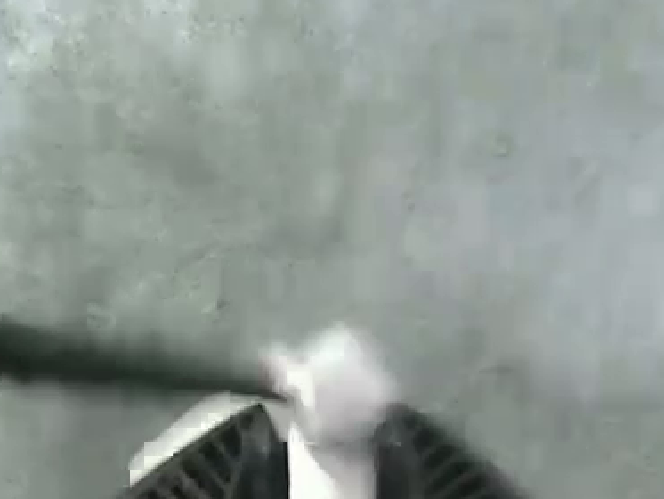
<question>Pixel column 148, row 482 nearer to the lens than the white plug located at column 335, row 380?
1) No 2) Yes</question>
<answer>2</answer>
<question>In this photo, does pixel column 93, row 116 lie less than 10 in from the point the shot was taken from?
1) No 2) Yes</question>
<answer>2</answer>
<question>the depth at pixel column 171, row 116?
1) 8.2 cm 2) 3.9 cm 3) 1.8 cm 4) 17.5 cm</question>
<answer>4</answer>
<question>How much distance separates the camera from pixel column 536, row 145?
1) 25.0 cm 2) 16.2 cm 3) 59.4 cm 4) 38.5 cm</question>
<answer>2</answer>
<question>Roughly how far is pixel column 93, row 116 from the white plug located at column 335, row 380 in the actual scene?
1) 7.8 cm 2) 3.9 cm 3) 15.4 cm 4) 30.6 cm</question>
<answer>1</answer>
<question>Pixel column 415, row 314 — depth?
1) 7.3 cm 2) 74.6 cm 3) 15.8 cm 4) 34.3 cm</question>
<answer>3</answer>
